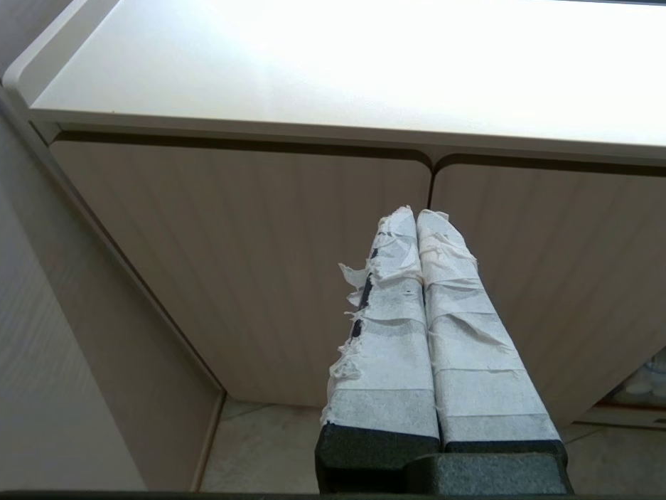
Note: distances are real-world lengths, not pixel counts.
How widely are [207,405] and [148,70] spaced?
0.883 m

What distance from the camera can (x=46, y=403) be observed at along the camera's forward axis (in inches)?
25.24

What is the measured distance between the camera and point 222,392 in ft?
4.063

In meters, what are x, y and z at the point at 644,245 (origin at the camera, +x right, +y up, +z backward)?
(0.370, 0.006, -0.515)

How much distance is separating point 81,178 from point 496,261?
51.3 cm

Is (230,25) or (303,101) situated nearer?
(303,101)

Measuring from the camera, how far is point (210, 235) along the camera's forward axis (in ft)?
2.048

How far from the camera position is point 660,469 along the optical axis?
3.480 feet

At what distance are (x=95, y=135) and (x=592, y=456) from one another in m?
1.251

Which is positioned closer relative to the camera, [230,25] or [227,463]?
[230,25]

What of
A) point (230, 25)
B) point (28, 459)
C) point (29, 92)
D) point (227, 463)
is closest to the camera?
point (29, 92)

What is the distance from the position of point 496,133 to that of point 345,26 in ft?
0.789

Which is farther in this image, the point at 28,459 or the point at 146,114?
the point at 28,459

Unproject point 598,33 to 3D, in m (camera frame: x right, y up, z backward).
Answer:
(0.316, 0.258, -0.522)

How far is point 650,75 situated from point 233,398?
1.122m

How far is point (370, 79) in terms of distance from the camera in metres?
0.485

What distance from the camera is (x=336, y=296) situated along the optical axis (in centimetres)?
71.6

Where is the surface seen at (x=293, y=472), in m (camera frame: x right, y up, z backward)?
(-0.094, -0.548, -1.141)

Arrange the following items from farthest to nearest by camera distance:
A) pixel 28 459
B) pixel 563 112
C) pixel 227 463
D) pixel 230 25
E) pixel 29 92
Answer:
pixel 227 463, pixel 28 459, pixel 230 25, pixel 29 92, pixel 563 112

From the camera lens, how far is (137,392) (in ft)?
2.790

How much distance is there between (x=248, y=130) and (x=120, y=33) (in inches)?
8.98

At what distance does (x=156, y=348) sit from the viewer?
0.901 m

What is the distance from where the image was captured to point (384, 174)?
48.8cm
